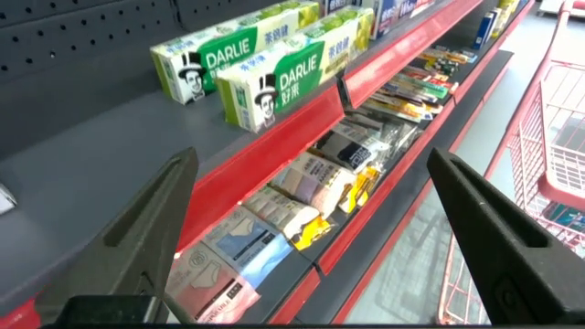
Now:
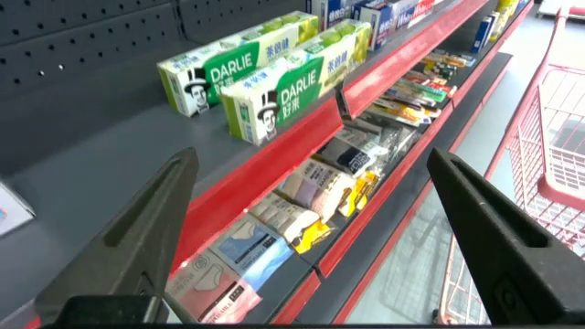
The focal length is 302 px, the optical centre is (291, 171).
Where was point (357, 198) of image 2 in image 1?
[358, 195]
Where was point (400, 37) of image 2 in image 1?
[403, 27]
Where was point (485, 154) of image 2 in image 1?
[486, 153]
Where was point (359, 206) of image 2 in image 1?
[360, 203]
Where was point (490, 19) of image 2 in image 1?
[492, 15]
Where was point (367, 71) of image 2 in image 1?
[370, 60]
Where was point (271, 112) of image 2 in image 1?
[269, 97]
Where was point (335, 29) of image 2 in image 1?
[337, 15]
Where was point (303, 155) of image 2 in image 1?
[302, 144]
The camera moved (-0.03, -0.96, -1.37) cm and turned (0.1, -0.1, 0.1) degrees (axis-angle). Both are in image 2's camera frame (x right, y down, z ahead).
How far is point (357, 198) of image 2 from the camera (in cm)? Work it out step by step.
Match in image 1: (358, 195)
Lens distortion: small
With the camera's turn undone = (358, 195) rotated by (-0.1, 0.1, -0.1) degrees = (359, 195)
Shift in y = 195 - 198 = -3 px, too small to triangulate
Estimated depth: about 73.8 cm
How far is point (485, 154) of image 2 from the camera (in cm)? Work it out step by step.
Match in image 1: (486, 153)
Lens distortion: small
With the camera's turn undone = (486, 153) rotated by (-0.1, 0.1, -0.1) degrees = (487, 153)
Shift in x = 487 - 485 = 2 px, too small to triangulate
Estimated depth: about 162.9 cm
